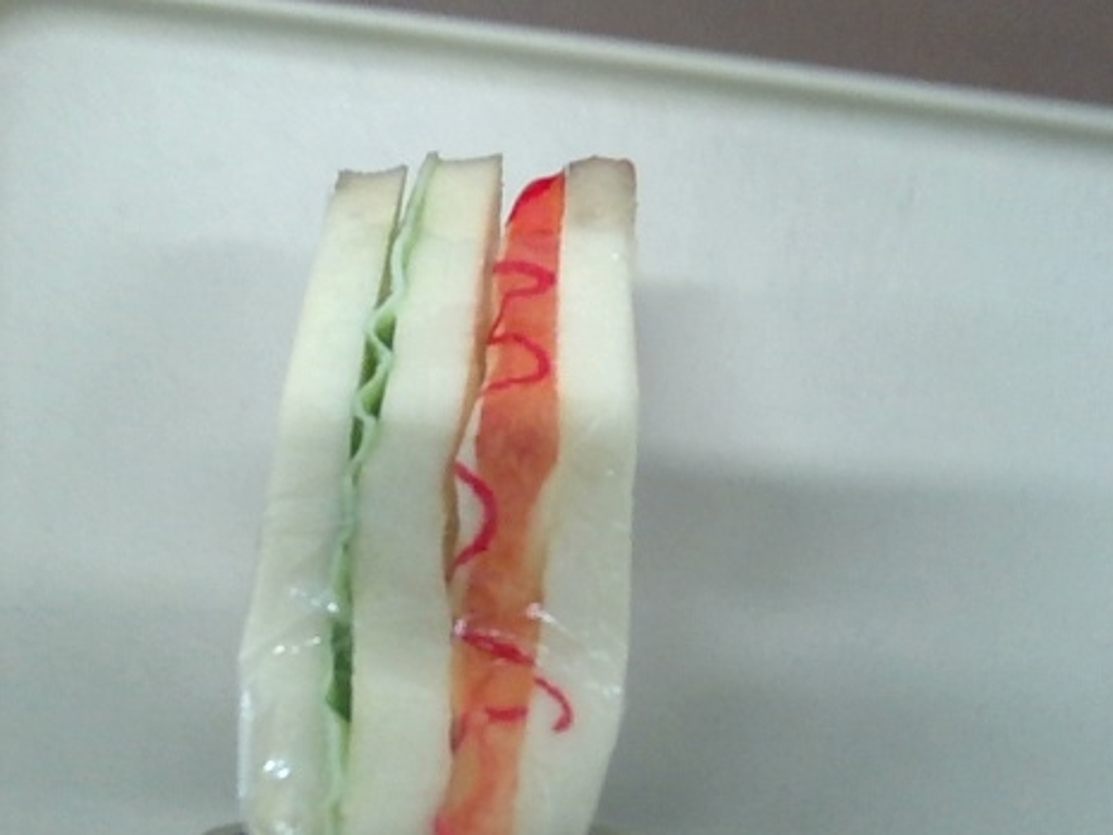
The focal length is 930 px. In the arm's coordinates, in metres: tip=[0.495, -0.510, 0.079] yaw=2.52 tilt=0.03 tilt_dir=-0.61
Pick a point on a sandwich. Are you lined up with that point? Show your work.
Sandwich: at (446, 618)
Going straight down, the gripper lands at: (459, 640)
Gap right in the picture ≈ 0.008 m
Gap up in the picture ≈ 0.046 m
Picture right, in the arm's axes = (cos(yaw), sin(yaw)) = (cos(2.52), sin(2.52)) = (-0.813, 0.582)
Picture up, in the arm's axes = (-sin(yaw), cos(yaw)) = (-0.582, -0.813)
Move = gap right * picture right + gap up * picture up = 0.008 * (-0.813, 0.582) + 0.046 * (-0.582, -0.813) = (-0.033, -0.033) m
New position = tip + move = (0.495, -0.510) + (-0.033, -0.033) = (0.462, -0.543) m
Length of the move = sqrt((-0.033)^2 + (-0.033)^2) = 0.047 m
Lined up (within 0.02 m)? 0.047 >= 0.02, so no
